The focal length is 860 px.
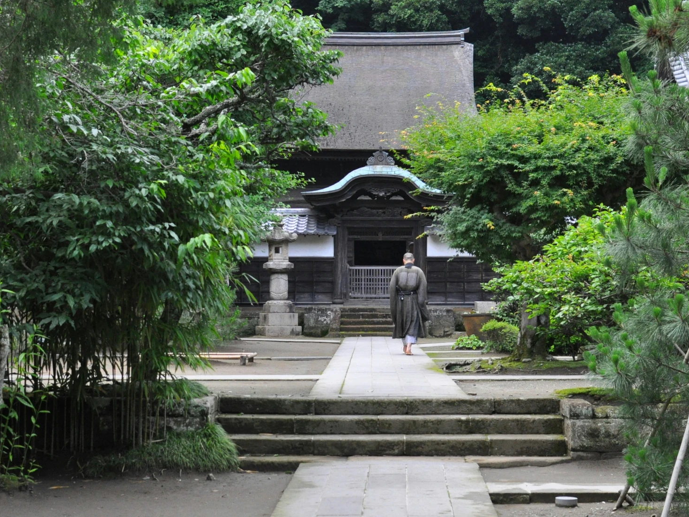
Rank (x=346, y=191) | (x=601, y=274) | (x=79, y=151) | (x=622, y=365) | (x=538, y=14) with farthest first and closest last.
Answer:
(x=538, y=14) → (x=346, y=191) → (x=601, y=274) → (x=79, y=151) → (x=622, y=365)

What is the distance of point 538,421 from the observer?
7.81 m

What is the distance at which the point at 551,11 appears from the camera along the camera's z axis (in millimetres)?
31091

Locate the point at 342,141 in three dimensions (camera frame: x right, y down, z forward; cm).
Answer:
(-5, -341, 2491)

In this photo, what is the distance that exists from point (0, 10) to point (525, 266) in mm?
8293

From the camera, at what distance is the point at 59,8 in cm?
435

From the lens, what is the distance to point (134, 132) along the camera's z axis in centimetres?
677

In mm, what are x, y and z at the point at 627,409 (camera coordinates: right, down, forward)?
(1772, 944, 5348)

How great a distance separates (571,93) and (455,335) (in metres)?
8.42

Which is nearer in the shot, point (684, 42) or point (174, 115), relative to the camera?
point (684, 42)

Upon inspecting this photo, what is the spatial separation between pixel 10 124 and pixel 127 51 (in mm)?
3129

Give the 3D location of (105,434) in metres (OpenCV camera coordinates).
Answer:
(-2.07, 1.52, 7.48)

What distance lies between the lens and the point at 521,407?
8.07 meters

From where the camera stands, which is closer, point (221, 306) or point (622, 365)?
point (622, 365)

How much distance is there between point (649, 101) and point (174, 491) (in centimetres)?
445

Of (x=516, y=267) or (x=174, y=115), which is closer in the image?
(x=174, y=115)

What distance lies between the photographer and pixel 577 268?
34.5 feet

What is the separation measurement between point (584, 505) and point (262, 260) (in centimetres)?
1807

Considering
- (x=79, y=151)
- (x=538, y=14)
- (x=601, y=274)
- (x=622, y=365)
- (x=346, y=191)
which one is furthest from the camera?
(x=538, y=14)

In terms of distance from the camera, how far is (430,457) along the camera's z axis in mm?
7517

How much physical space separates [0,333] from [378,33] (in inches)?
965

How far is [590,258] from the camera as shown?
10.5 m

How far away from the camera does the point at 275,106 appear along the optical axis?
10.3 meters
